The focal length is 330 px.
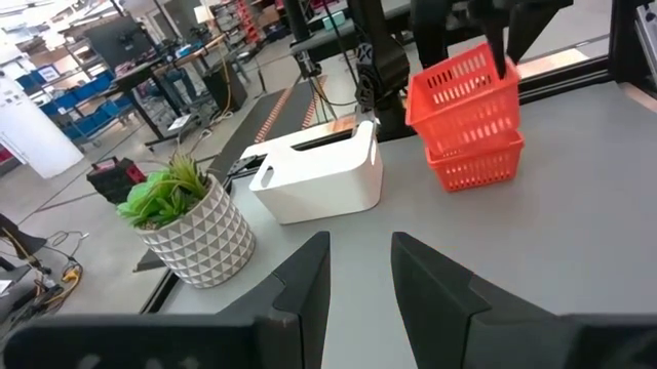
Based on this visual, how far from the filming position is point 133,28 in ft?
13.18

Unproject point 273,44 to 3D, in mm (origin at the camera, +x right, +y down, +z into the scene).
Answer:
(-915, -2273, 5255)

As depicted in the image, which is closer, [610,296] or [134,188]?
[610,296]

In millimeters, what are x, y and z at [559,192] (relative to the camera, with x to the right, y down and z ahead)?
(290, 6, 417)

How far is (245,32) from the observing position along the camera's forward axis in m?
4.89

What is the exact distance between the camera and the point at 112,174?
338.6 cm

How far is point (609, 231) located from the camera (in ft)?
1.15

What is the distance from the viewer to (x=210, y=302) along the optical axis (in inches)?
19.40

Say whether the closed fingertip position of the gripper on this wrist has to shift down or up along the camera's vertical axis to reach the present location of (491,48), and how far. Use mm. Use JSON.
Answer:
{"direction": "up", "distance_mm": 159}

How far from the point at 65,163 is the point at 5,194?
1.13 meters

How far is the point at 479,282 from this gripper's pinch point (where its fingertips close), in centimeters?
4.4

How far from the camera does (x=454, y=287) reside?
6.8 centimetres

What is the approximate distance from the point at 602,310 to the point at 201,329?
0.38m

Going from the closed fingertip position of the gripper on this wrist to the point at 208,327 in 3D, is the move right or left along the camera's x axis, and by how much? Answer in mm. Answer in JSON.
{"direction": "left", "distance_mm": 23}

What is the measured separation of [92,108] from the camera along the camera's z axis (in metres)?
4.89

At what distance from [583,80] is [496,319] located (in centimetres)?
70.7

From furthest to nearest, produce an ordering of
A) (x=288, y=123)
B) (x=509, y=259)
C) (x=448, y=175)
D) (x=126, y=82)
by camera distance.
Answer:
(x=126, y=82) > (x=288, y=123) > (x=448, y=175) > (x=509, y=259)

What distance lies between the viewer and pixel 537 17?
0.30m

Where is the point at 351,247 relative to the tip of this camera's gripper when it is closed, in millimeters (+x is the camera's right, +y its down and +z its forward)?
(19, 67, 368)

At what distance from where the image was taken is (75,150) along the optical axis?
4.88 metres

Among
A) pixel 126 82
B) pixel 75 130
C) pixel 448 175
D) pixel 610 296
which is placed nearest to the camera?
pixel 610 296

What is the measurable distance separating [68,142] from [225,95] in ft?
8.32

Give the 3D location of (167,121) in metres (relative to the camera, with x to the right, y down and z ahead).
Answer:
(-2.304, -0.935, 4.663)

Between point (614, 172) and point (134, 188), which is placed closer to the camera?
point (614, 172)

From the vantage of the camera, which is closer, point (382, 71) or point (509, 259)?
point (509, 259)

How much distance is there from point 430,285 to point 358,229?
0.43m

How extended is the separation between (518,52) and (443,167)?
0.555 ft
